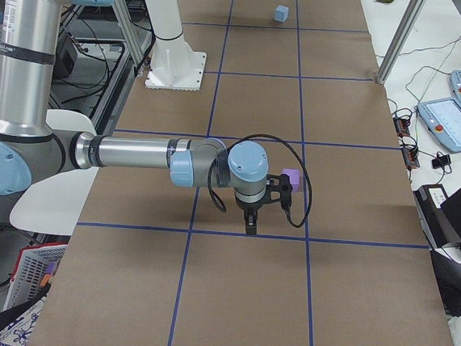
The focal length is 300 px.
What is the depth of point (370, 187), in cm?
111.8
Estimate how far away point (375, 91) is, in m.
1.401
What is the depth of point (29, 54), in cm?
55.0
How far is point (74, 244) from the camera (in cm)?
98.9
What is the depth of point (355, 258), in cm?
96.9
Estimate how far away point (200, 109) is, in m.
1.343
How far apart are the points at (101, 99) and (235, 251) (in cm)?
188.2
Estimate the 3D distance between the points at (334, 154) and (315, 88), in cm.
37.7
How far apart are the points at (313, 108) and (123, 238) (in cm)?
92.6
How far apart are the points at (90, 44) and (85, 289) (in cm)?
250.3
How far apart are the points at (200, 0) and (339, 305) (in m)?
1.784
